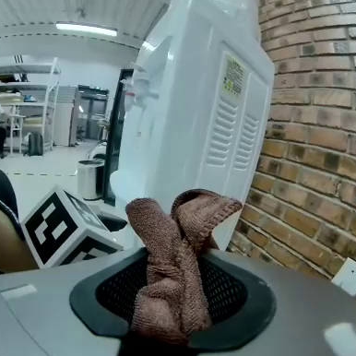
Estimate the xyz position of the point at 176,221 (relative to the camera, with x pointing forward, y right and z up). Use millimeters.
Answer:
(101, -1, -33)

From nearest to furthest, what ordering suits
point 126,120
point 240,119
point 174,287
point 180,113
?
1. point 174,287
2. point 180,113
3. point 240,119
4. point 126,120

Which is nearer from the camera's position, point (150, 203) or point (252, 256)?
point (150, 203)

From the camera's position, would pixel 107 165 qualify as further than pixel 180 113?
Yes

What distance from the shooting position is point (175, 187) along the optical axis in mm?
215

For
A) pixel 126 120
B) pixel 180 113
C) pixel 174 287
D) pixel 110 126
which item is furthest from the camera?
pixel 110 126

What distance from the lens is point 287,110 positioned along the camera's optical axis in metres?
0.355

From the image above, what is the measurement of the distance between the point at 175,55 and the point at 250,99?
178 mm

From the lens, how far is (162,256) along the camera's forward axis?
0.291ft

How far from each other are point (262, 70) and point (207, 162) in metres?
0.258

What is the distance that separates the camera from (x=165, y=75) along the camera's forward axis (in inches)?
6.70

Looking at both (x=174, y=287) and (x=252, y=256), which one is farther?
(x=252, y=256)

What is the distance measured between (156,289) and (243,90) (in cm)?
32.3

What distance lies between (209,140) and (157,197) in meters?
0.125

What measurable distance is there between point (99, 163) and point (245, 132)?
3.700 ft

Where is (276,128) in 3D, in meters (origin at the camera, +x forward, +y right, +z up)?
(0.394, 0.328, 0.163)

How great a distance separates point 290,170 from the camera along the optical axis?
1.174ft

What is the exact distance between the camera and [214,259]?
0.081m

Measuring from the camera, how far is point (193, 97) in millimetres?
183

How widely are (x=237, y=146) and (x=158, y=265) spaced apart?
10.10 inches

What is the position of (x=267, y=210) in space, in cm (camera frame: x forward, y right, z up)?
(41.8, 29.9, -10.9)

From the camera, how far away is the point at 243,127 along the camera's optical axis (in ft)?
0.860

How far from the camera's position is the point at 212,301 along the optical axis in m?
0.076
